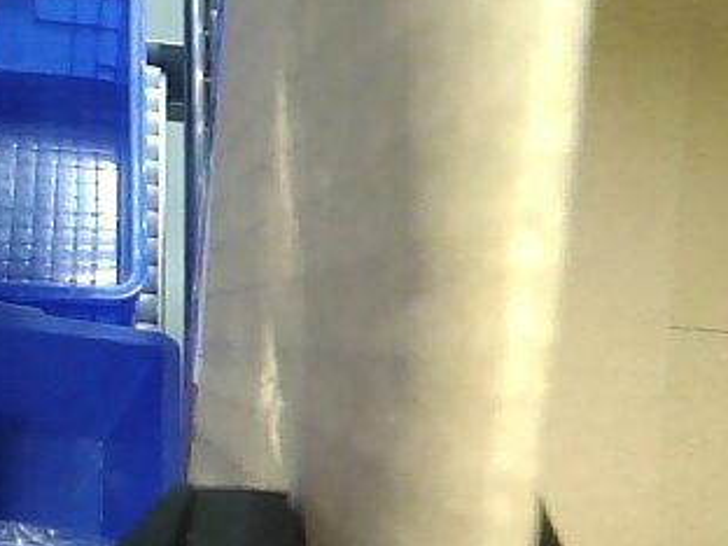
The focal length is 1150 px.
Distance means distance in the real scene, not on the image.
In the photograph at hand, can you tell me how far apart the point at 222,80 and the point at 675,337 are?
213mm

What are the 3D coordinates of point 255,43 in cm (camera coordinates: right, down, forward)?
(-1.4, -2.9, 14.6)

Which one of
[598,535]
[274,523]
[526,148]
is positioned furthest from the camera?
[598,535]

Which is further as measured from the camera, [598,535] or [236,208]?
[598,535]

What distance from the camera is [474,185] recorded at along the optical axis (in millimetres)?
73

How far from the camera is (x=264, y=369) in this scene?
0.429 feet

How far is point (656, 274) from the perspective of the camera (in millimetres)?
343

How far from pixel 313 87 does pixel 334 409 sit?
0.031 metres

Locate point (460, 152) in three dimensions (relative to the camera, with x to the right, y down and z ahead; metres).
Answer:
(0.006, -0.008, 0.074)

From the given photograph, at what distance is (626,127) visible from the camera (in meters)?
0.343

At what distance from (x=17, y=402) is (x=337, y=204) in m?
0.892

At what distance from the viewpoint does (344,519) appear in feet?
0.294

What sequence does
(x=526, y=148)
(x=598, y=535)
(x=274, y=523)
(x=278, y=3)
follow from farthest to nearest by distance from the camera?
(x=598, y=535) > (x=278, y=3) > (x=274, y=523) > (x=526, y=148)

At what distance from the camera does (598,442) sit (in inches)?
13.12

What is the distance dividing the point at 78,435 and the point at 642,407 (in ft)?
2.352

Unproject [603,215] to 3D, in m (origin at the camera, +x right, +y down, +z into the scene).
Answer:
(0.070, -0.017, 0.338)

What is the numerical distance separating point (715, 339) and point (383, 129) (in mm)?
283

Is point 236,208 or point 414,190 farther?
point 236,208

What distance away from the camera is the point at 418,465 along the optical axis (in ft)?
0.250

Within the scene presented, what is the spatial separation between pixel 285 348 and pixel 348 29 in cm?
3.7

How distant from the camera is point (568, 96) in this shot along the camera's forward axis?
0.071m

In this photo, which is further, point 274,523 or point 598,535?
point 598,535

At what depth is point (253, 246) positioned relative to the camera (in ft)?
0.458
